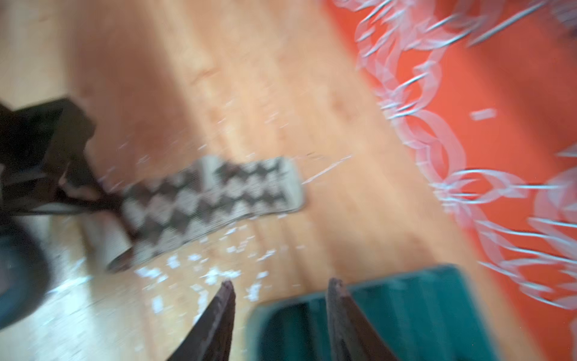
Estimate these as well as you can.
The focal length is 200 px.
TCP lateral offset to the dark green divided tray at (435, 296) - 9.2 inches right
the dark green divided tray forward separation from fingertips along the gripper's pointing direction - 5.1 inches
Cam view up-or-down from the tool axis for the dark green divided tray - down
